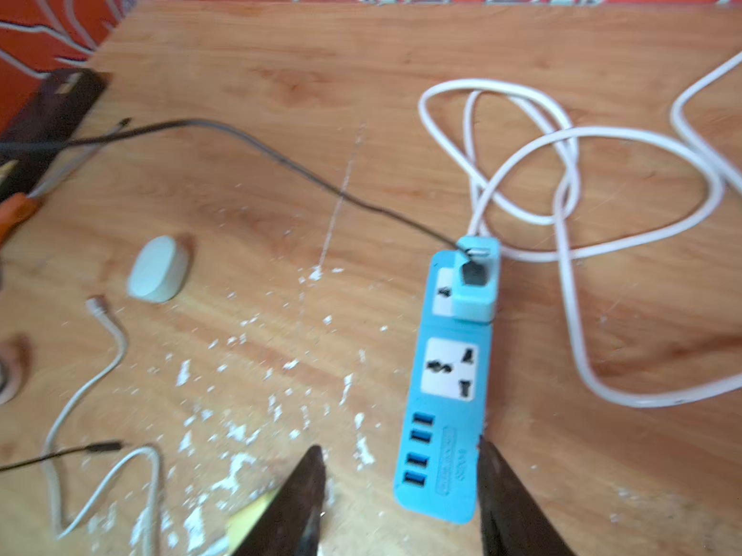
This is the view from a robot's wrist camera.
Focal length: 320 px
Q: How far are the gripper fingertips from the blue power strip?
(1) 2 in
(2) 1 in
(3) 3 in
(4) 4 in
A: (4)
